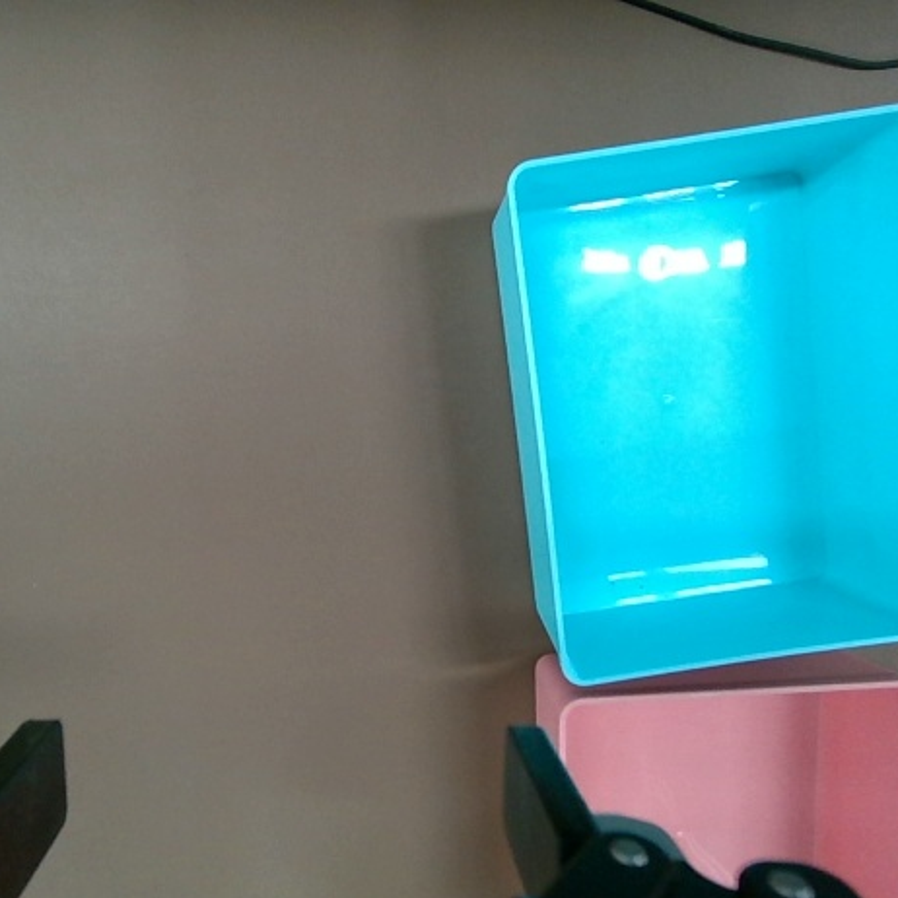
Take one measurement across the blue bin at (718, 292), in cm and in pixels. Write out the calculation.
Physical size ≈ 31.6 cm
Edges: (704, 135), (765, 657)
Size in the image = √((765 − 704)² + (657 − 135)²) = 526 px
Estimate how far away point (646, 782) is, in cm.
57.2
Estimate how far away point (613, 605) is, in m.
0.56
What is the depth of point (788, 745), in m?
0.57
